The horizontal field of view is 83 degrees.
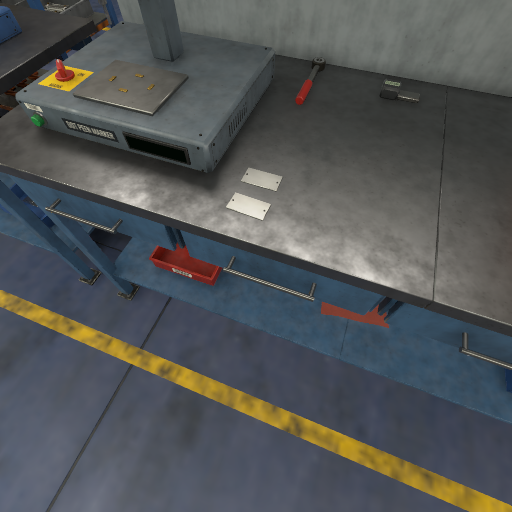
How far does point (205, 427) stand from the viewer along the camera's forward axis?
1.132 metres

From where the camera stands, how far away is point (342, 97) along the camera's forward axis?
30.35 inches

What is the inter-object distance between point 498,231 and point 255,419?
1.031 m

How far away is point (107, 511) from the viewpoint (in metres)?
1.001

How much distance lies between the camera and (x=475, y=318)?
464 mm

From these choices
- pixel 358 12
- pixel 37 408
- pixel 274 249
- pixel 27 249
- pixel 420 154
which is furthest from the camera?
pixel 27 249

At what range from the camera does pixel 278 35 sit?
0.845 m

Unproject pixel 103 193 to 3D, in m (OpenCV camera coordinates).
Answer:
(-0.313, -0.128, 0.591)

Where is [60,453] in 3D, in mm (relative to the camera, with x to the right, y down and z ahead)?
(-740, 747, 1088)

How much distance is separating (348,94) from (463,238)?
1.616 ft

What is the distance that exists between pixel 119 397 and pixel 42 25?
4.636 ft

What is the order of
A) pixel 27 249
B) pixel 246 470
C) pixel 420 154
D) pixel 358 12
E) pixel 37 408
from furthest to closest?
pixel 27 249 > pixel 37 408 > pixel 246 470 > pixel 358 12 > pixel 420 154

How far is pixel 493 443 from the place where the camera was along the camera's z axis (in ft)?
3.618

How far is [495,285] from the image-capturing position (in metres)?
0.481

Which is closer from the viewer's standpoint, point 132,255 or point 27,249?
point 132,255

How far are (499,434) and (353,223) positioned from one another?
121.3 centimetres

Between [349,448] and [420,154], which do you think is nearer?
[420,154]

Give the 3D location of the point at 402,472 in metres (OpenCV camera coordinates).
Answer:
(0.538, 0.795, 1.056)

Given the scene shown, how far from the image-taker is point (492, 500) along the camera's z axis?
101.5 cm

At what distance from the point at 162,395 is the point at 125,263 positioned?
58.1 centimetres

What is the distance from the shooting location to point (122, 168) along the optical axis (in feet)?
2.065

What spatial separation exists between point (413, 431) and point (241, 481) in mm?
686

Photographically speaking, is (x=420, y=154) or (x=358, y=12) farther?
(x=358, y=12)
